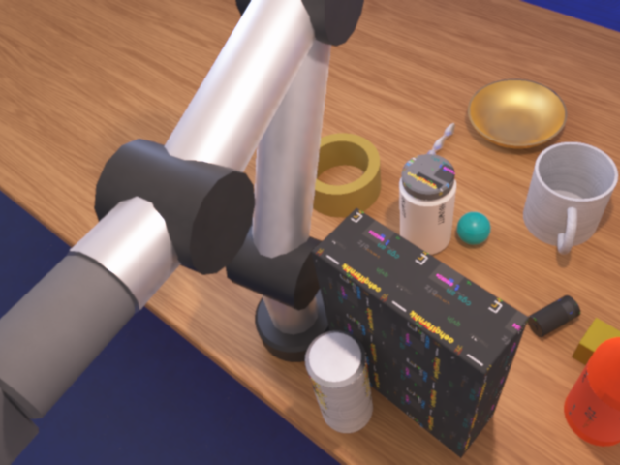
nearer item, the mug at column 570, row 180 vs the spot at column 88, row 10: mug at column 570, row 180
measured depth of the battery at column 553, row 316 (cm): 62.4
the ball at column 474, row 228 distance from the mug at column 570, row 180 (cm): 14.5
